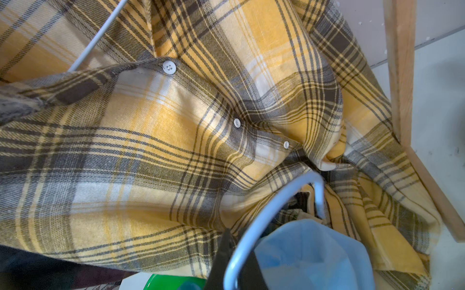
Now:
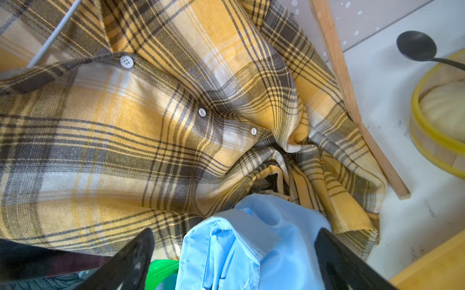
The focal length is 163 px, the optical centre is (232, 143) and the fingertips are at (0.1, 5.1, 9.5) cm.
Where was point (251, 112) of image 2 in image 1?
[283, 123]
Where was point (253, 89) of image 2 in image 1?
[292, 101]
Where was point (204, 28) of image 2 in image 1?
[252, 33]
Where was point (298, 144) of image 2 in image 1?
[332, 162]
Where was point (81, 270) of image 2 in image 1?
[106, 282]
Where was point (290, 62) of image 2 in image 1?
[336, 74]
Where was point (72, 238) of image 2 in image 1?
[102, 254]
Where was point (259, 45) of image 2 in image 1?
[311, 55]
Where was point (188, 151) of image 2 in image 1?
[218, 163]
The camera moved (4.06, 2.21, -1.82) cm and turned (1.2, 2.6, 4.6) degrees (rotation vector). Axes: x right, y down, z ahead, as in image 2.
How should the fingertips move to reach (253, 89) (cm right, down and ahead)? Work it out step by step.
In image 1: (292, 101)
Lens distortion: small
Corrected for the turn = (292, 101) rotated by (-1.2, -2.6, -4.6) degrees = (280, 101)
Parallax in x = 280 - 253 = 27 px
Pixels from centre = 280 - 232 = 48 px
Depth = (focal length × move right - pixels from centre × move ahead) / parallax = (163 × 4.06 - 48 × (-1.82)) / 27 = (661.78 - (-87.36)) / 27 = 749.14 / 27 = 27.7 cm
Right of the camera ≈ 3.5 cm
Down from the camera ≈ -8.6 cm
Offset = (right, down, depth) - fingertips = (3.5, -8.6, 27.7) - (0.1, 5.1, 9.5) = (3.4, -13.7, 18.2) cm
Between the fingers? no
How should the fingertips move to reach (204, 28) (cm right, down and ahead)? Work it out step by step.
In image 1: (252, 33)
Lens distortion: small
Corrected for the turn = (252, 33) rotated by (-1.2, -2.6, -4.6) degrees = (236, 37)
Parallax in x = 236 - 204 = 32 px
Pixels from centre = 236 - 232 = 4 px
Depth = (focal length × move right - pixels from centre × move ahead) / parallax = (163 × 4.06 - 4 × (-1.82)) / 32 = (661.78 - (-7.28)) / 32 = 669.06 / 32 = 20.9 cm
Right of the camera ≈ -3.6 cm
Down from the camera ≈ -13.8 cm
Offset = (right, down, depth) - fingertips = (-3.6, -13.8, 20.9) - (0.1, 5.1, 9.5) = (-3.7, -18.9, 11.4) cm
Between the fingers? no
